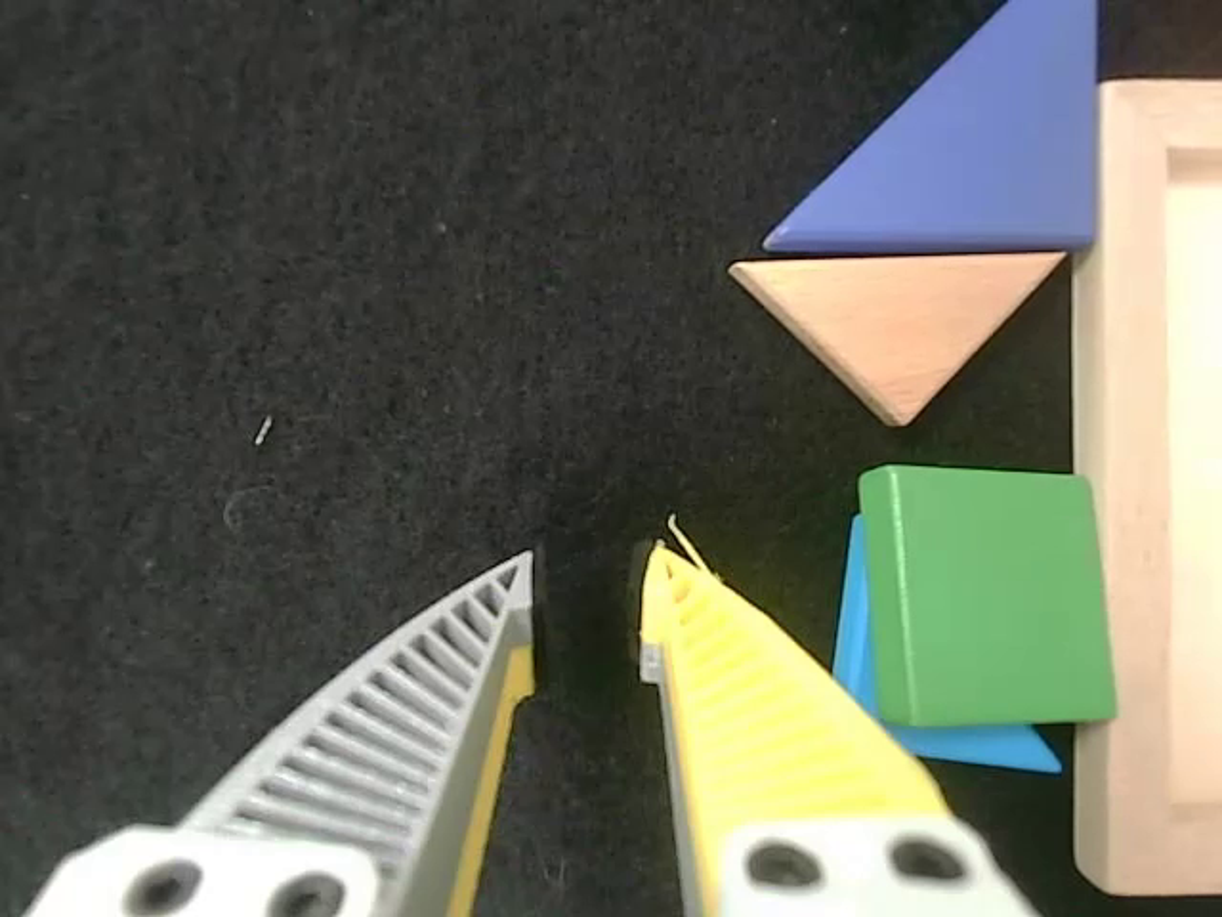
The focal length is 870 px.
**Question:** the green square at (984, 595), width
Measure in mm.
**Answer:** 34

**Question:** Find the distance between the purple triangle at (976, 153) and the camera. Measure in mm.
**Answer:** 128

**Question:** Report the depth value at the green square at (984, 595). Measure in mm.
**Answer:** 123

